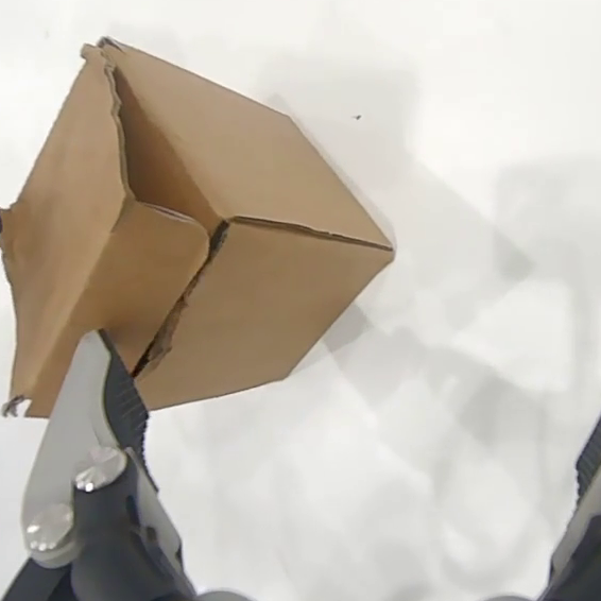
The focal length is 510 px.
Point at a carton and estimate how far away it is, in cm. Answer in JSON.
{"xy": [177, 217], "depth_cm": 11.5}
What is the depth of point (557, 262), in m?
0.154
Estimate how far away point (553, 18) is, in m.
0.154
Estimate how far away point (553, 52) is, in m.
0.154
